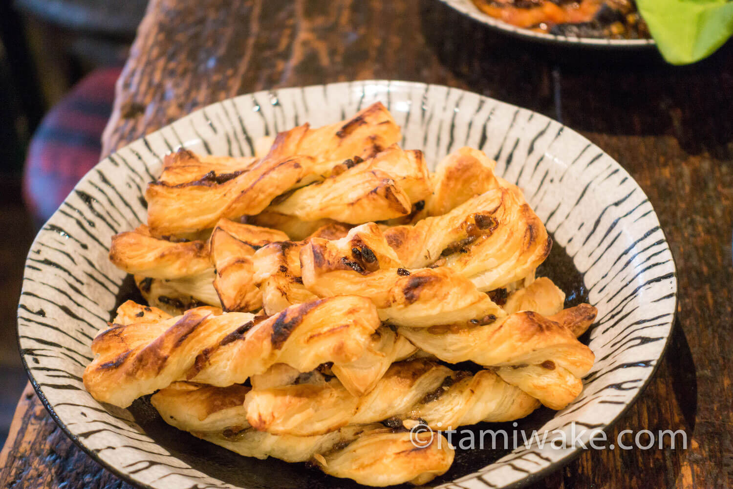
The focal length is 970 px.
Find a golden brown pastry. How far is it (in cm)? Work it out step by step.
Position in the image: (224, 346)
Opposite edges: (86, 370), (378, 322)
Span in the image = sqrt((378 - 86)^2 + (370 - 322)^2) = 296 px
Actual span: about 11.0 cm
Depth = focal length * actual span / span in the image = 970 * 11.0 / 296 = 36.0 cm
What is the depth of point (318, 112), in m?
0.535
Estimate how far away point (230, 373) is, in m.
0.357
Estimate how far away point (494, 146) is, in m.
0.504
